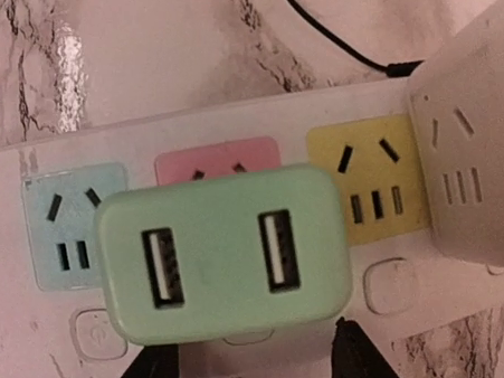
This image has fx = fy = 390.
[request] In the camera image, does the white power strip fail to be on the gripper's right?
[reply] Yes
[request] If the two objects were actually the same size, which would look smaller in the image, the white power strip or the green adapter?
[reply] The white power strip
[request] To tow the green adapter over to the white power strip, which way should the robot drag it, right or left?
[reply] Left
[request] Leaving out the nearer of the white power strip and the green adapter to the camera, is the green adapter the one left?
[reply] No
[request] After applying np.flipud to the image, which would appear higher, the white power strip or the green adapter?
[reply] The white power strip
